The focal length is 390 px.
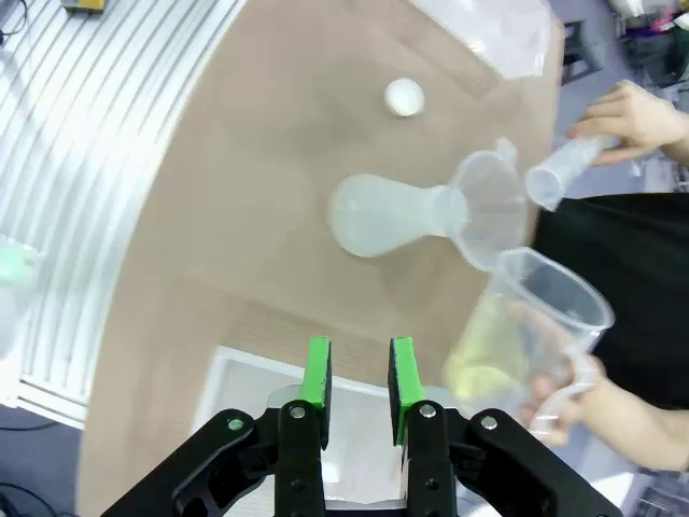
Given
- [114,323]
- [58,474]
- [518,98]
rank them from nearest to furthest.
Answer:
[114,323]
[518,98]
[58,474]

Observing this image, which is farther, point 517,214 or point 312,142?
point 312,142

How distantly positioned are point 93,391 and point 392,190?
1.327ft

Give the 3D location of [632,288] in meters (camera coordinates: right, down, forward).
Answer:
(0.445, 0.034, 0.492)

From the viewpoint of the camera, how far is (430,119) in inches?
21.29

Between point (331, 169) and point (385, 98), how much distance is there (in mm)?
137

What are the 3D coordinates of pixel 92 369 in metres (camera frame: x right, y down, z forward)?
(-0.373, 0.152, 0.472)

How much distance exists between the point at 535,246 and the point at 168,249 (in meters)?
0.615

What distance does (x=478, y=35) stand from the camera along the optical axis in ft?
1.749

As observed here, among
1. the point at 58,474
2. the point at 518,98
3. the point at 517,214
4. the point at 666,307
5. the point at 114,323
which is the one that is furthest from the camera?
the point at 58,474

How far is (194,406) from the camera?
1.351 ft

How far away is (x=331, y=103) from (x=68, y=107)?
0.385 m

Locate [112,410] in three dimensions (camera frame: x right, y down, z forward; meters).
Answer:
(-0.266, 0.165, 0.366)

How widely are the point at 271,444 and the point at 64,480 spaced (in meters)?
1.419

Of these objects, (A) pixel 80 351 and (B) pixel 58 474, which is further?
(B) pixel 58 474

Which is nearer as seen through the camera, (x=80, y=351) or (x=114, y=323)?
(x=114, y=323)

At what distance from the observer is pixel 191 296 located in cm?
40.7

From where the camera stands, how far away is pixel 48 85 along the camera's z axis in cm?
40.7

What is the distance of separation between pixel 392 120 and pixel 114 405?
507 mm

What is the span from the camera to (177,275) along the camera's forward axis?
0.399 meters

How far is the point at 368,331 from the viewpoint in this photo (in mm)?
513

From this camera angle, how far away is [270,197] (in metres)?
0.443

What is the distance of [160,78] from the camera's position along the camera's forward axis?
1.600ft
